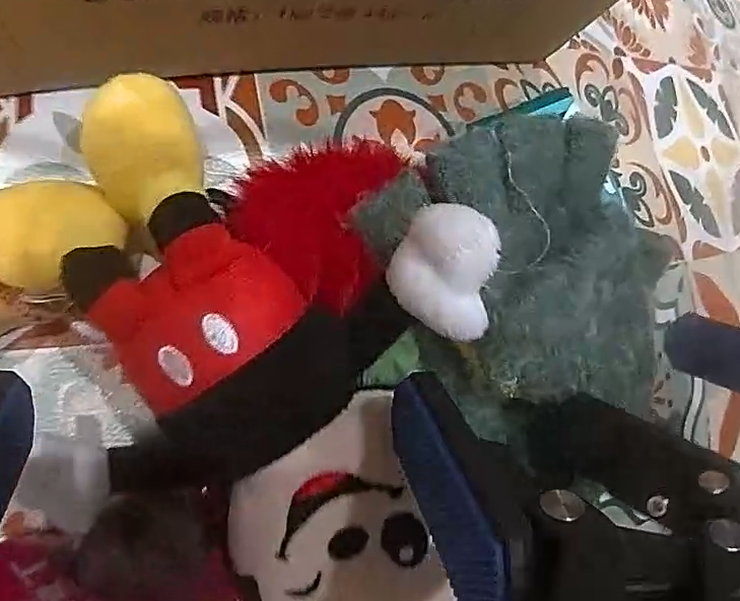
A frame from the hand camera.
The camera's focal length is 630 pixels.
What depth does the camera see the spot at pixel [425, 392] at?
~11.4 cm

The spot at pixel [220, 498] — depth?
~14.0 cm

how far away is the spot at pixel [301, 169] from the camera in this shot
~14.9 cm

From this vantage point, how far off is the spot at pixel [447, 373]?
~14.6 cm

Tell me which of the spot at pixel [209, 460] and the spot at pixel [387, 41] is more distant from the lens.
the spot at pixel [387, 41]

